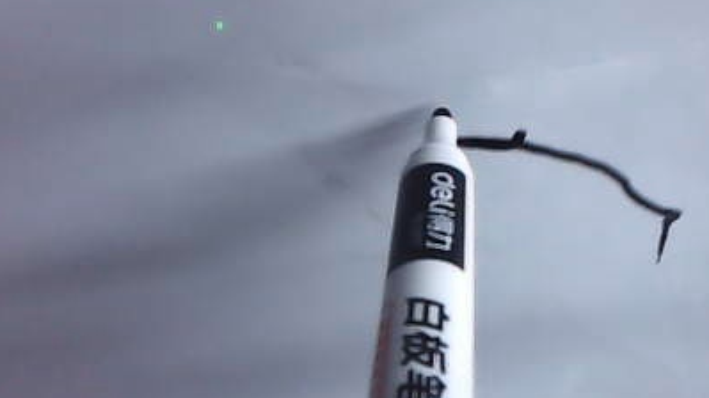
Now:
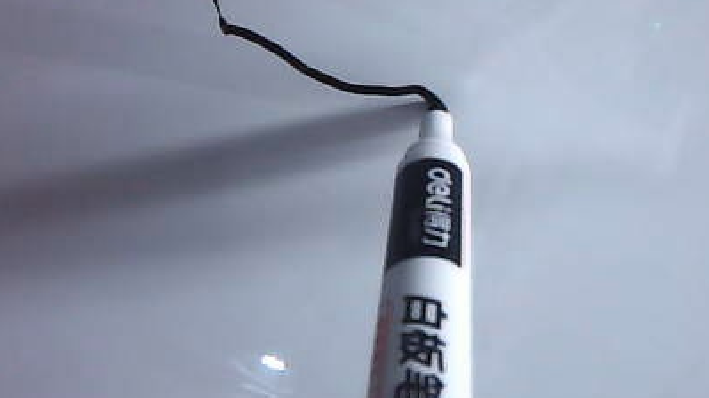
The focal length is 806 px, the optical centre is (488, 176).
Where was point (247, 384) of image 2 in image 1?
out of view
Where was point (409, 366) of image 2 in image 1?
on the gripper
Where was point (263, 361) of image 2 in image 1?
out of view
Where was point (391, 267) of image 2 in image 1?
on the gripper
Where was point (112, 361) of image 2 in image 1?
out of view
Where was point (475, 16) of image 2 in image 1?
[630, 354]
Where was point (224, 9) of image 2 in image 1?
hidden
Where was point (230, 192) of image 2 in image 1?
out of view
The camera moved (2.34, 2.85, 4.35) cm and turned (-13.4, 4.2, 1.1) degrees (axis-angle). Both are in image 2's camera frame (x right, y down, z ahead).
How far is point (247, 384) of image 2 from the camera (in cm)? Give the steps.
Same point in image 1: out of view, so can't triangulate
Estimated depth: about 27.0 cm
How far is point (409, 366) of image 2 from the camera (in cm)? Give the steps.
Same point in image 1: it moves with the camera, so can't triangulate
Estimated depth: about 9.8 cm
